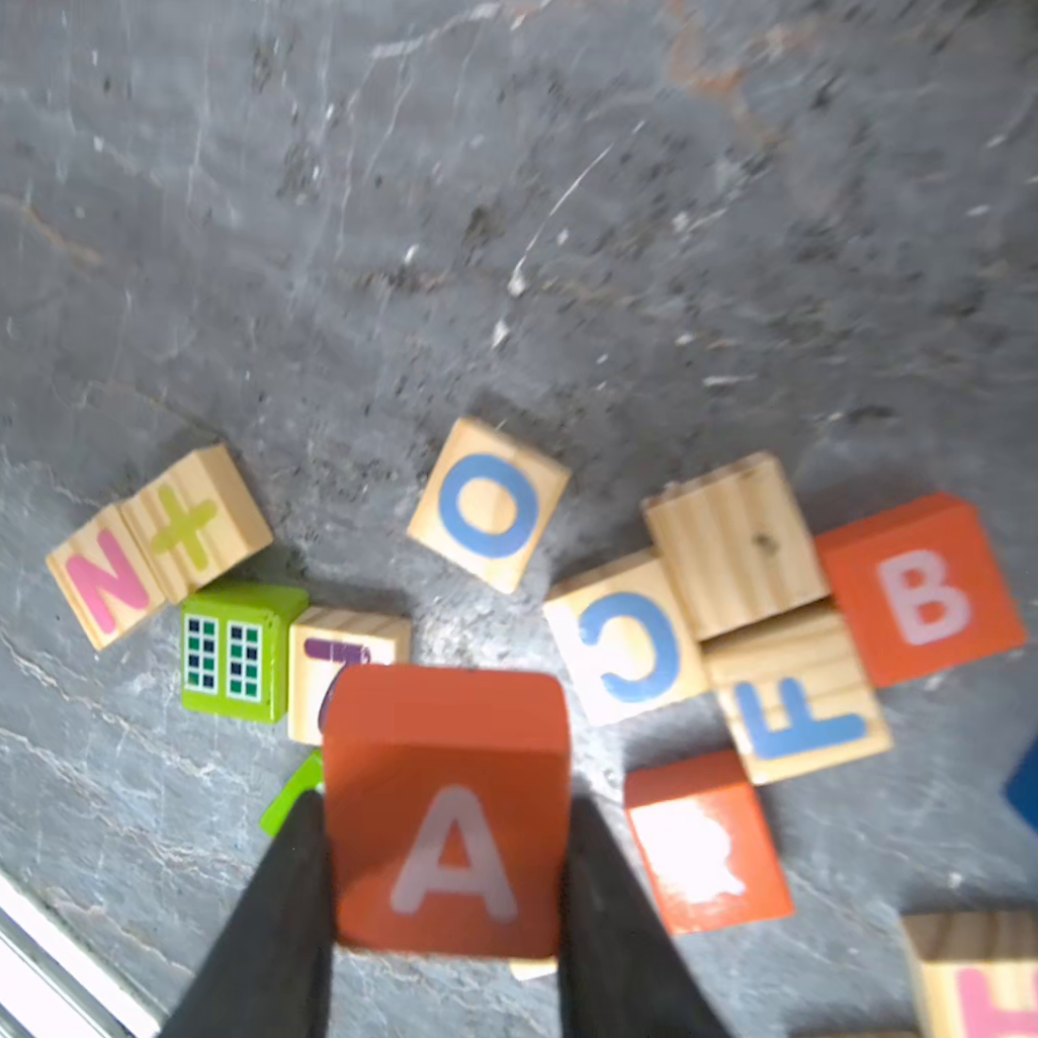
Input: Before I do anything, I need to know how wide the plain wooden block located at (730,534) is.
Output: Just about 3.0cm.
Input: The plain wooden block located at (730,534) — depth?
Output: 14.9cm from the camera.
